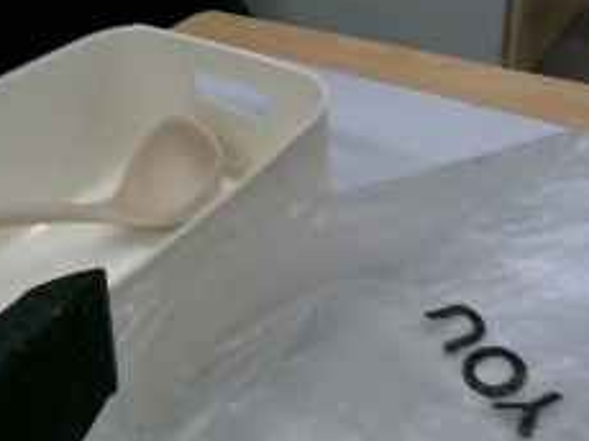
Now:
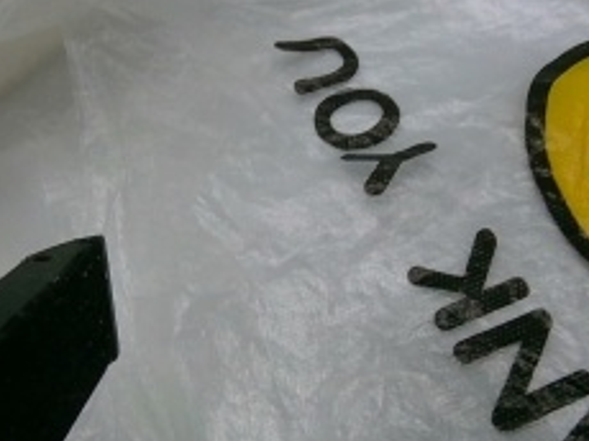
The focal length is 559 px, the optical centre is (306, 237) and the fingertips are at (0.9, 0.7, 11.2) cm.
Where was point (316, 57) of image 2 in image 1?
[453, 322]
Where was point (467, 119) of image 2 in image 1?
[577, 371]
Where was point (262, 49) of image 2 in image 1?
[414, 318]
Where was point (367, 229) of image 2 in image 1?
out of view
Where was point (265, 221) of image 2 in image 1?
out of view
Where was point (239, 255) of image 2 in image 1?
out of view
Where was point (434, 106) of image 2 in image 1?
[550, 361]
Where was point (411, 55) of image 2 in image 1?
[523, 318]
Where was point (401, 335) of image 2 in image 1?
out of view
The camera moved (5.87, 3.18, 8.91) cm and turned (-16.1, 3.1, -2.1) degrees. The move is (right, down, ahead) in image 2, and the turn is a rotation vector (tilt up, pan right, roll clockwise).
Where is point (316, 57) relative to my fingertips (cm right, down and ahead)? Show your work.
In image 1: (453, 322)
Lens distortion: small
With the camera's turn undone = (453, 322) rotated by (16.1, -3.1, 2.1) degrees = (420, 169)
Disparity in y = 169 - 57 = 112 px
Pixels from centre = 169 - 237 = -68 px
Depth = (focal length * move down - pixels from centre * move ahead) / disparity = (559 * 3.18 - (-68) * 8.91) / 112 = (1777.62 - (-605.88)) / 112 = 2383.5 / 112 = 21.3 cm
Right of the camera = (x - centre x) * depth / focal length = (316 - 306) * 21.3 / 559 = 0.4 cm
Down from the camera = (y - centre y) * depth / focal length = (57 - 237) * 21.3 / 559 = -6.9 cm
From the fingertips = (right, down, depth) - fingertips = (0.4, -6.9, 21.3) - (0.9, 0.7, 11.2) = (-0.5, -7.6, 10.1) cm
Is that point where the fingertips would close? no
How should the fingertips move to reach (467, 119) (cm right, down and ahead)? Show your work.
In image 1: (577, 371)
Lens distortion: small
With the camera's turn undone = (577, 371) rotated by (16.1, -3.1, 2.1) degrees = (531, 219)
Disparity in y = 219 - 119 = 100 px
Pixels from centre = 219 - 237 = -18 px
Depth = (focal length * move down - pixels from centre * move ahead) / disparity = (559 * 3.18 - (-18) * 8.91) / 100 = (1777.62 - (-160.38)) / 100 = 1938 / 100 = 19.4 cm
Right of the camera = (x - centre x) * depth / focal length = (467 - 306) * 19.4 / 559 = 5.6 cm
Down from the camera = (y - centre y) * depth / focal length = (119 - 237) * 19.4 / 559 = -4.1 cm
From the fingertips = (right, down, depth) - fingertips = (5.6, -4.1, 19.4) - (0.9, 0.7, 11.2) = (4.7, -4.8, 8.2) cm
Is that point where the fingertips would close? no
